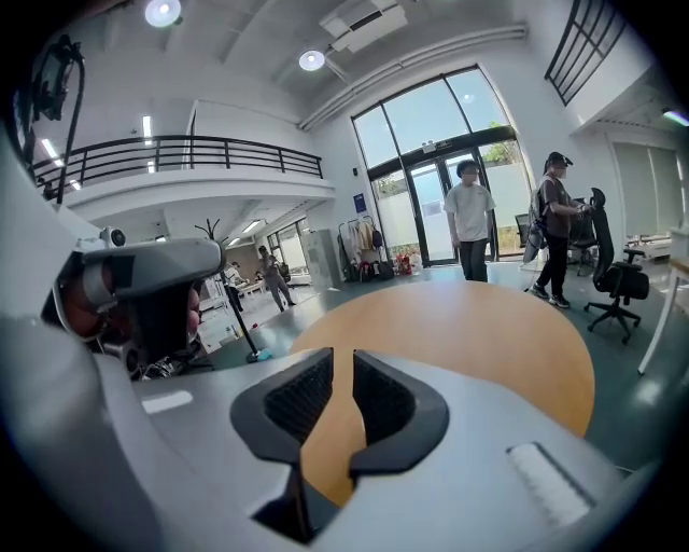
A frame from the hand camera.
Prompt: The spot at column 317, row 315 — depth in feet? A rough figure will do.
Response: 9

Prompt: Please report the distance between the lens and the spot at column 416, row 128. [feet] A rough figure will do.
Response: 9

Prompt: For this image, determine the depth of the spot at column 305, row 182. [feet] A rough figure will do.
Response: 11

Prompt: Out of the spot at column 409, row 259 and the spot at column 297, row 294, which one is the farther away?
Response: spot at column 297, row 294

